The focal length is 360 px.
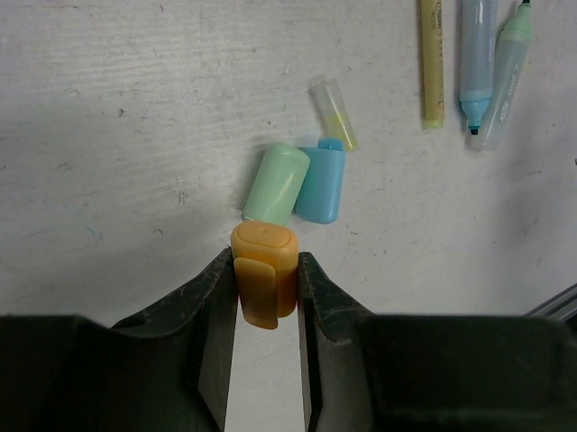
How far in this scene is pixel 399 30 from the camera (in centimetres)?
20.3

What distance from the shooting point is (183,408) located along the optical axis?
69 mm

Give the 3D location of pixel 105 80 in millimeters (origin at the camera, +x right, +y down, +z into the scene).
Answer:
(-71, -56, 142)

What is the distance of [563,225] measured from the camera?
1.185 feet

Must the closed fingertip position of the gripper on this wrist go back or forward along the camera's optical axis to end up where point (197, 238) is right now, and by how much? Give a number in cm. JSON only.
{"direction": "forward", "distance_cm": 2.9}

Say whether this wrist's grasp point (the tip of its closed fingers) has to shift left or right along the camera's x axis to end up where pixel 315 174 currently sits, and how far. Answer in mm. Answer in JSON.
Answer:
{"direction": "right", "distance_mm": 22}

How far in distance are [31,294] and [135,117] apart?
88 mm

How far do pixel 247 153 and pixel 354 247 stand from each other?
9.8 centimetres

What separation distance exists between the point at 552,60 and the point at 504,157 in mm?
85

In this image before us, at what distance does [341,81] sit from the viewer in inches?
7.65

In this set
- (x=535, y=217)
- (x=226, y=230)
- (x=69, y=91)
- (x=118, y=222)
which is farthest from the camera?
(x=535, y=217)

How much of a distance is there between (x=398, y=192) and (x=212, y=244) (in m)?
0.129

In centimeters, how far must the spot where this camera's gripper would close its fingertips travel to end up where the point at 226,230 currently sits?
4.3

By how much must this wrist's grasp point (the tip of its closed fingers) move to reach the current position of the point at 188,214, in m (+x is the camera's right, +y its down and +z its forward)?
(-0.040, -0.019, 0.023)

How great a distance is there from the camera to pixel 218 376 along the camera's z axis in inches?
3.78

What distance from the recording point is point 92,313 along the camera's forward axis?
0.534 feet

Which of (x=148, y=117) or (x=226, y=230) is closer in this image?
(x=148, y=117)

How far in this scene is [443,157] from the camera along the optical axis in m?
0.249

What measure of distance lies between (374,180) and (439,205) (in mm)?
70

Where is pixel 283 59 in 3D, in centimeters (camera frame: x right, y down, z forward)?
(0.1, -7.9, 17.5)

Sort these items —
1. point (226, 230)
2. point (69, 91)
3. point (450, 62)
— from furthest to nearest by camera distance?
1. point (450, 62)
2. point (226, 230)
3. point (69, 91)

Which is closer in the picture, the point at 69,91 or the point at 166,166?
the point at 69,91

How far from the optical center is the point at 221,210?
0.180m

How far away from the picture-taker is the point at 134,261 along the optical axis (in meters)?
0.166

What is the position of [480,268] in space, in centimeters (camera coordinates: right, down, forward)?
(17.4, 4.3, 30.7)

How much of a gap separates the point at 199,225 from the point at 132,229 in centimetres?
3.1
